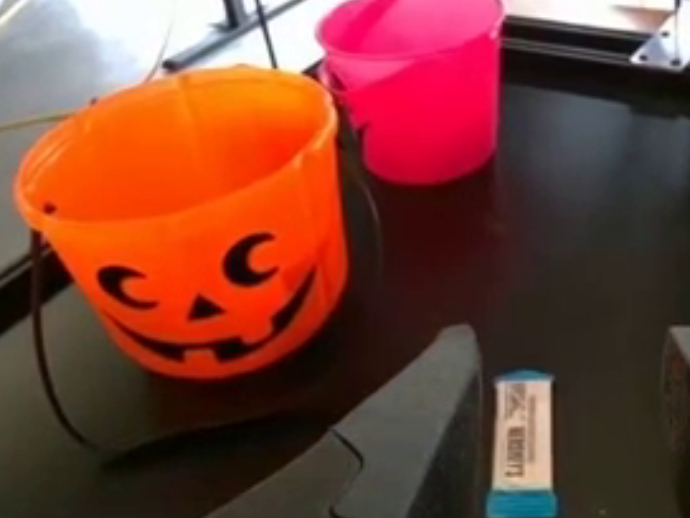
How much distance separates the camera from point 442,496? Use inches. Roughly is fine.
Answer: 3
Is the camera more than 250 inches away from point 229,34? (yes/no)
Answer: no
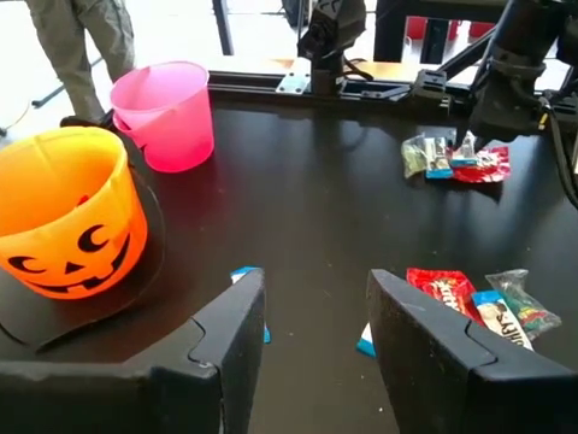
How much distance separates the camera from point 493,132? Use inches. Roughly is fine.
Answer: 17
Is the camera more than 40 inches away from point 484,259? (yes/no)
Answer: no
